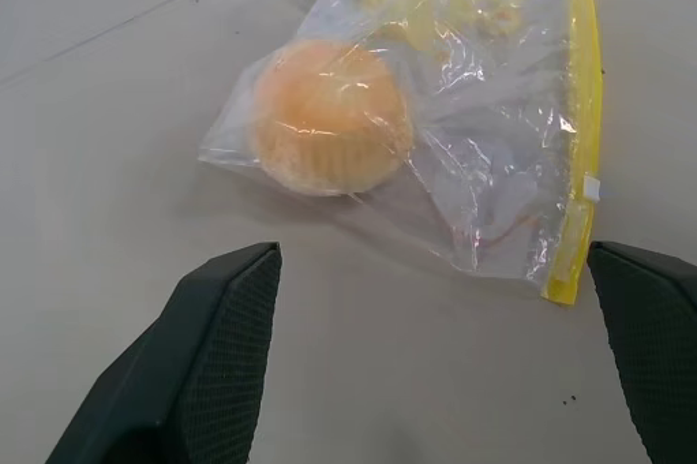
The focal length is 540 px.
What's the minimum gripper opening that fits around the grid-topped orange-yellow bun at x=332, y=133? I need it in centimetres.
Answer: I'd say 5.2 centimetres.
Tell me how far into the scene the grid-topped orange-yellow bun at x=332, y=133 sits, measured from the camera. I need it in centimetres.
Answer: Roughly 18.1 centimetres from the viewpoint.
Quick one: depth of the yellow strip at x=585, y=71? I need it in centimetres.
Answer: Maybe 21.6 centimetres.
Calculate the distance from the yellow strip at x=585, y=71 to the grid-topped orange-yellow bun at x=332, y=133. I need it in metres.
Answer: Estimated: 0.109 metres.
